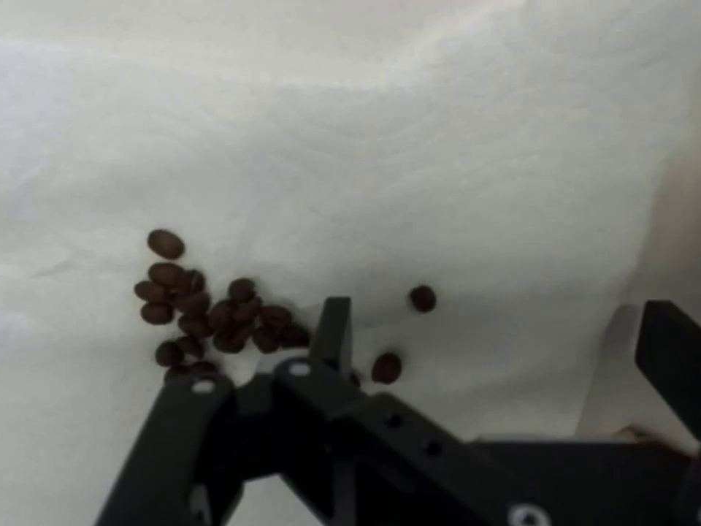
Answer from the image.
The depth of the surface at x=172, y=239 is 6.4 in.
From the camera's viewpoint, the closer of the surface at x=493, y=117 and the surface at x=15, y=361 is the surface at x=493, y=117.
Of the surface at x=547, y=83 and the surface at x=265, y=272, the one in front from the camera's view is the surface at x=547, y=83.
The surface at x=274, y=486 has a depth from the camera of 7.9 in.
